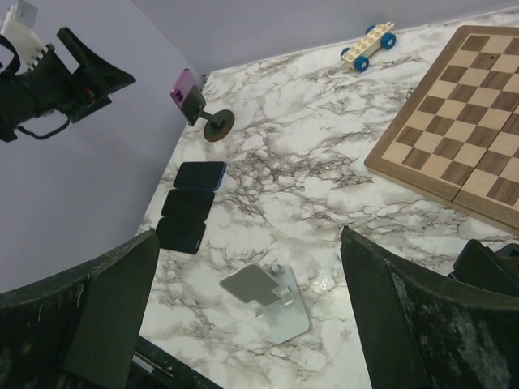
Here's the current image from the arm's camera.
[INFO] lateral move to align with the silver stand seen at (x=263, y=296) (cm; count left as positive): -1.0
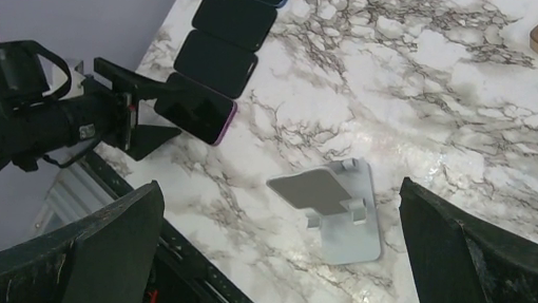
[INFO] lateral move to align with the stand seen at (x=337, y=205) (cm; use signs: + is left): -4.7
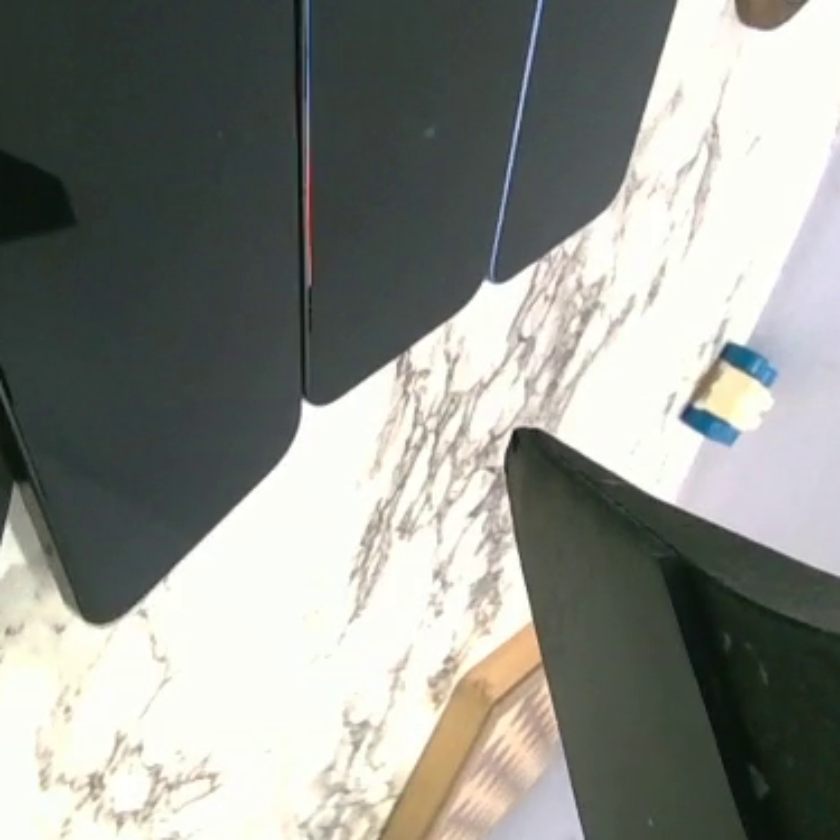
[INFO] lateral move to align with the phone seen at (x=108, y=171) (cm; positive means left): 2.2
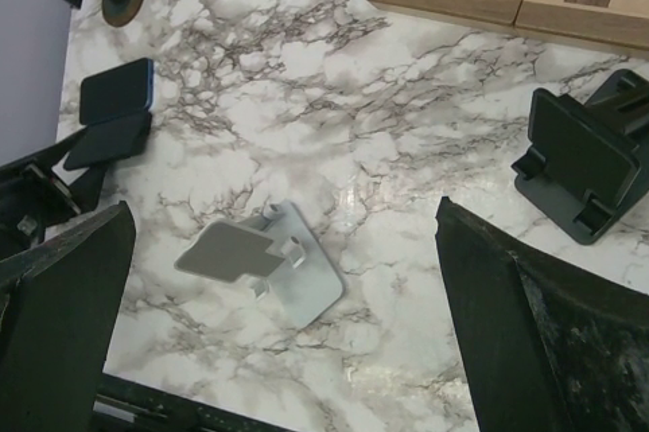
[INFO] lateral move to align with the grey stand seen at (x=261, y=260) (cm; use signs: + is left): 3.0
